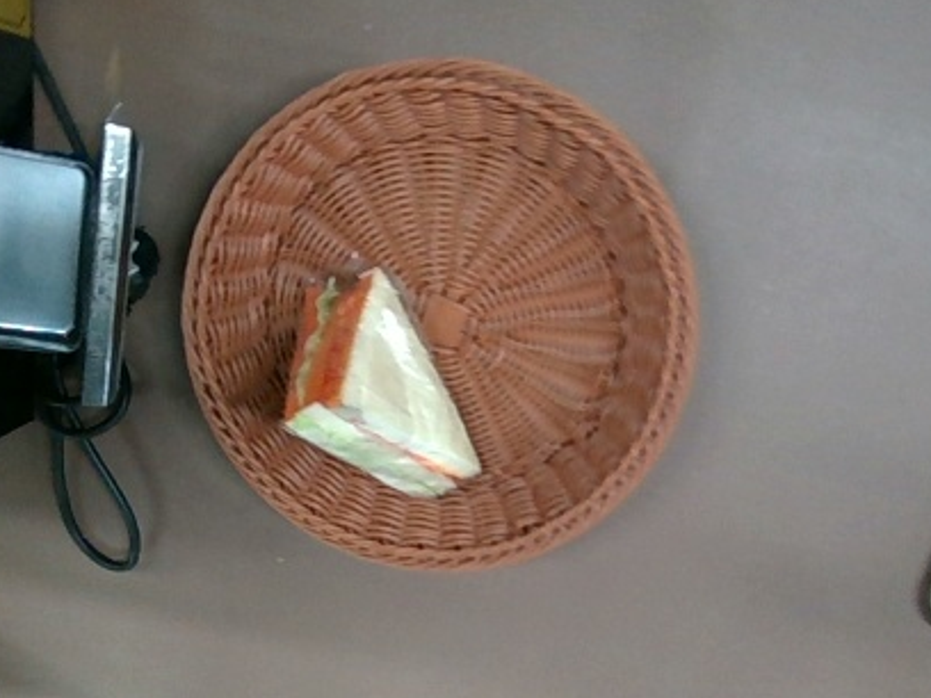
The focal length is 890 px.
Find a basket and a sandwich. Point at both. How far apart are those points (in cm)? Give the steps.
Basket: pixel (548, 176), depth ~ 51.7 cm
Sandwich: pixel (373, 384), depth ~ 46.1 cm
Offset in the image plane ~ 15.7 cm
Depth offset = 51.7 - 46.1 = 5.6 cm
Distance = sqrt(offset in the image plane**2 + depth offset**2) = sqrt(15.7**2 + 5.6**2) = 16.7 cm
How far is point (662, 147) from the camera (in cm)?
52.5
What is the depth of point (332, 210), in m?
0.523
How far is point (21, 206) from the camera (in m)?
0.484
